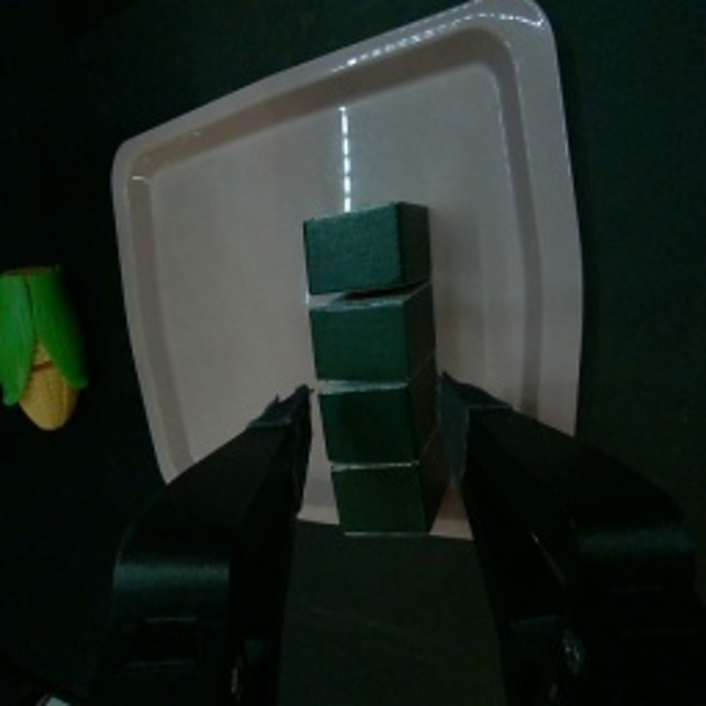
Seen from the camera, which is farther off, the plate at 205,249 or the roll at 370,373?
Looks like the plate.
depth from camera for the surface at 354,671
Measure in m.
It's about 0.230 metres away.
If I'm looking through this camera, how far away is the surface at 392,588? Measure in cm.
The camera is 21.0 centimetres from the surface at 392,588.
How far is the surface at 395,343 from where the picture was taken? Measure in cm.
Maybe 14.6 centimetres.
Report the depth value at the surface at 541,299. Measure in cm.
I'd say 15.7 centimetres.
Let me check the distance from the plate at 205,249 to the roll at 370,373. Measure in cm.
Around 12.1 centimetres.
